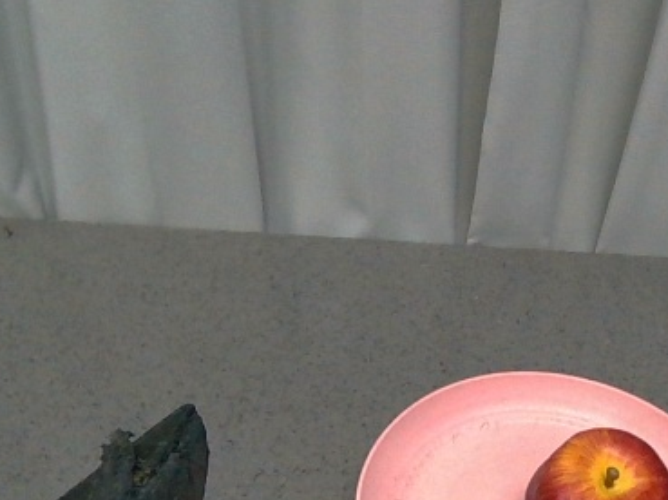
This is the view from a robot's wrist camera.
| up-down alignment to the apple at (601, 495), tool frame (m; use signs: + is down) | 0.199 |
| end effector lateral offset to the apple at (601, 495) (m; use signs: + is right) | 0.075 |
